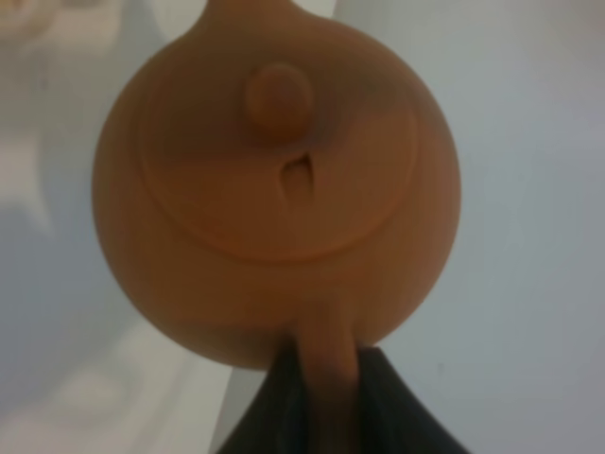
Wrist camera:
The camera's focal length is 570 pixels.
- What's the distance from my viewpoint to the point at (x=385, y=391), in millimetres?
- It's roughly 95 millimetres from the lens.
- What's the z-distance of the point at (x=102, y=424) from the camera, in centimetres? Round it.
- Roughly 27 centimetres from the viewpoint.
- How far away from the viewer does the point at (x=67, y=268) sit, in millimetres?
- About 229 millimetres from the camera.
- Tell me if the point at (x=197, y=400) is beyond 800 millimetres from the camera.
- Nope.
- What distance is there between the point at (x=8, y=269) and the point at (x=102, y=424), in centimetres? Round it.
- About 10 centimetres, straight-line.
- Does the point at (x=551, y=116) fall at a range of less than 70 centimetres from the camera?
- Yep.
